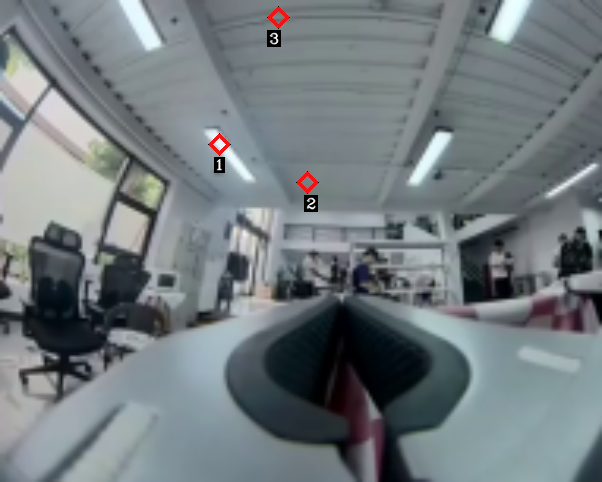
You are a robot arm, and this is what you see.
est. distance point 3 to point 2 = 2.8 m.
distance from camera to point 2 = 3.7 m.
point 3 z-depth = 0.9 m.
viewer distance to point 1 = 2.2 m.
